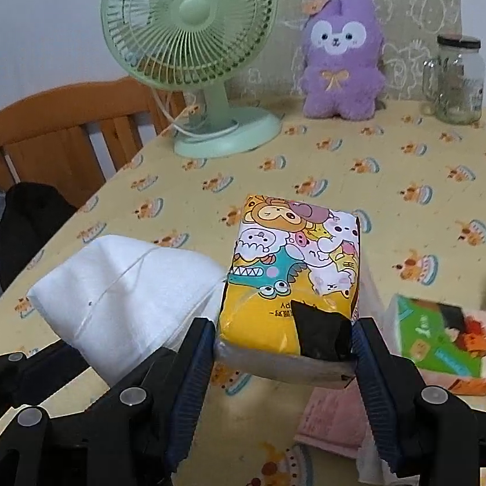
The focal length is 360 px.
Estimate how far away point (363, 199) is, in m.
0.371
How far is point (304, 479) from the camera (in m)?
0.165
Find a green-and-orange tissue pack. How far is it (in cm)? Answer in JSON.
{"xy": [445, 343], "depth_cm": 18.6}
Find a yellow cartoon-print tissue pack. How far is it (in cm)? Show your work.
Position in the image: (294, 267)
Opposite edges: (226, 282), (357, 298)
Apparent span = √((357 − 226)² + (298 − 282)²) = 132 px
Actual span ≈ 4.6 cm
Distance from the camera = focal length × actual span / apparent span = 360 × 4.6 / 132 = 12.5 cm
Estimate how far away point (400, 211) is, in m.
0.346
